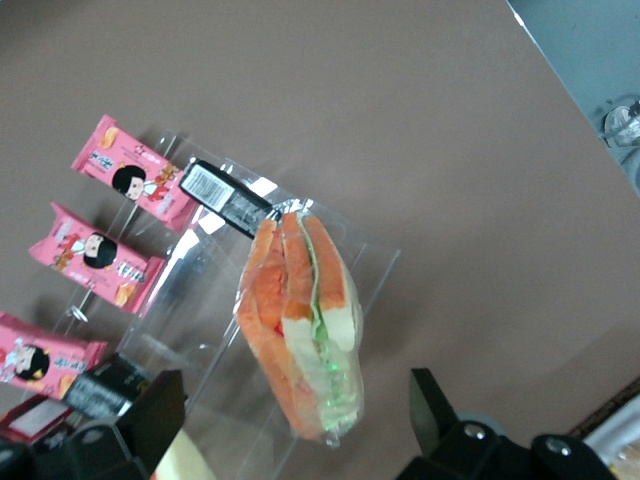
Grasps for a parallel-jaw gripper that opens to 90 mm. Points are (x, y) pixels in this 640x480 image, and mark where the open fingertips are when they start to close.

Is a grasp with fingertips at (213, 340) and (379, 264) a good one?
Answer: Yes

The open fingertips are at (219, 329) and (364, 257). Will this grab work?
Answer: Yes

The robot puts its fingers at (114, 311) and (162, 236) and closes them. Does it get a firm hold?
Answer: Yes

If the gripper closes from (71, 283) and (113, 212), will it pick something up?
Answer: Yes

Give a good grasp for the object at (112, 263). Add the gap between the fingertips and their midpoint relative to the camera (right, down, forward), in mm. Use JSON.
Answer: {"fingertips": [[90, 297], [128, 220]], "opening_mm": 84, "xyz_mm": [-210, 18, 373]}

